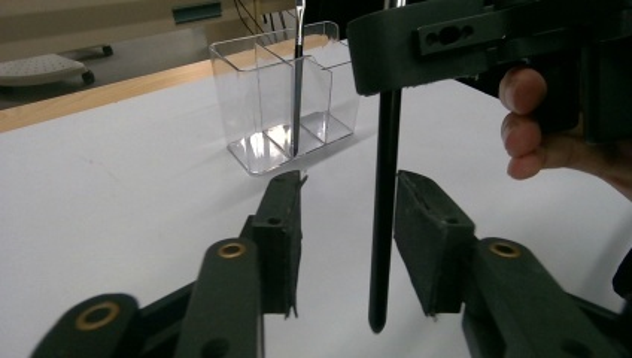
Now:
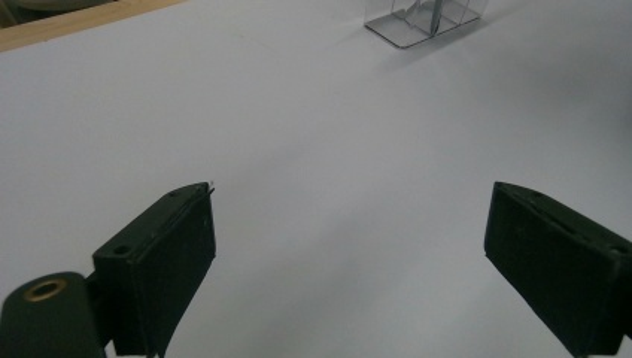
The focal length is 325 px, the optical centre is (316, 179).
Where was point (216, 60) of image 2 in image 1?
[50, 192]
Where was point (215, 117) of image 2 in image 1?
[7, 270]
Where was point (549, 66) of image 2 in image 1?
hidden
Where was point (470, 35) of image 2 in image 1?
[335, 154]
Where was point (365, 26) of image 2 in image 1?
[228, 147]
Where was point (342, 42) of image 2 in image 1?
[197, 166]
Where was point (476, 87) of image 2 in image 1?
[319, 221]
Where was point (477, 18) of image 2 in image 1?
[349, 135]
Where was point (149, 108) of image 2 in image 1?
out of view
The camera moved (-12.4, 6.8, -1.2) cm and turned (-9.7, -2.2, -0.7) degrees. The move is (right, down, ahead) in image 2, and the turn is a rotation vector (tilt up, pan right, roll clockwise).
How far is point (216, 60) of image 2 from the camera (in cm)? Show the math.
Same point in image 1: (50, 192)
Lens distortion: small
Corrected for the turn = (50, 192) rotated by (9.7, 2.2, 0.7) degrees = (68, 134)
Shift in x = 68 − 216 = -148 px
Pixels from centre = 68 − 316 = -248 px
Depth = (focal length × move right − pixels from centre × move ahead) / shift = (325 × (-12.4) − (-248) × (-1.2)) / (-148) = (-4030 − 297.6) / (-148) = -4327.6 / (-148) = 29.2 cm
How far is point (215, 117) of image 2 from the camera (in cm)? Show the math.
Same point in image 1: (7, 270)
Lens distortion: small
Corrected for the turn = (7, 270) rotated by (9.7, 2.2, 0.7) degrees = (38, 207)
Shift in x = 38 − 215 = -177 px
Pixels from centre = 38 − 316 = -278 px
Depth = (focal length × move right − pixels from centre × move ahead) / shift = (325 × (-12.4) − (-278) × (-1.2)) / (-177) = (-4030 − 333.6) / (-177) = -4363.6 / (-177) = 24.7 cm
